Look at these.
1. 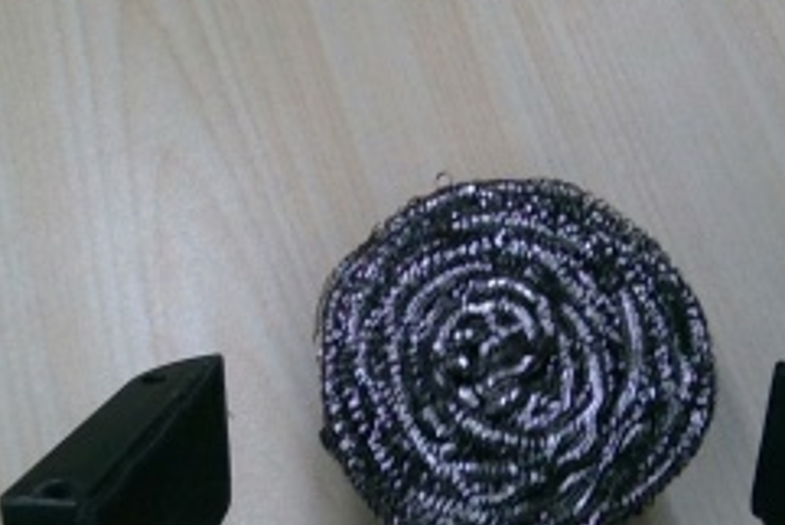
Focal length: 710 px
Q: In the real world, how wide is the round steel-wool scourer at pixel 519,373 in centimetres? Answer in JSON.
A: {"value_cm": 5.4}
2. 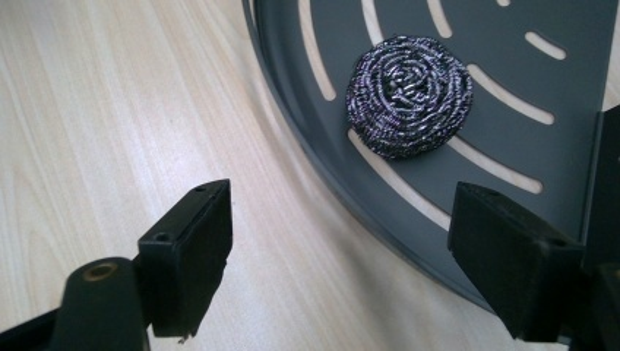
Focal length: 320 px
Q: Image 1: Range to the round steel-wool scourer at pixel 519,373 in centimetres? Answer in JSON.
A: {"value_cm": 9.5}
